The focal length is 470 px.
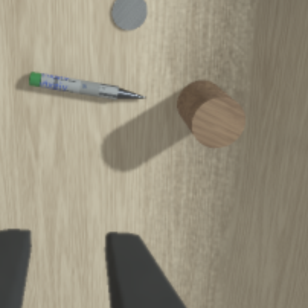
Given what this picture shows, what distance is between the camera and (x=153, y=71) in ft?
1.22

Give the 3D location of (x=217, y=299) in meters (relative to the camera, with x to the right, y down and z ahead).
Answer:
(0.057, 0.139, 0.458)

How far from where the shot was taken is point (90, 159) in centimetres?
38.9

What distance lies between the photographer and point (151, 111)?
0.38 m

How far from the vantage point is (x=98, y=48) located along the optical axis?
358mm

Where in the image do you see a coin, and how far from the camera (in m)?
(130, 11), 0.351 m

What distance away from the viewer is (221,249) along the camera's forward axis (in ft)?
1.44

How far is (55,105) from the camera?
0.37 m

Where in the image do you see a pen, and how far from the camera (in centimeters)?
[81, 87], 35.6 centimeters

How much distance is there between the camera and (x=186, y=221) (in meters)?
0.42

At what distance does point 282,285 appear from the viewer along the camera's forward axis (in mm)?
461
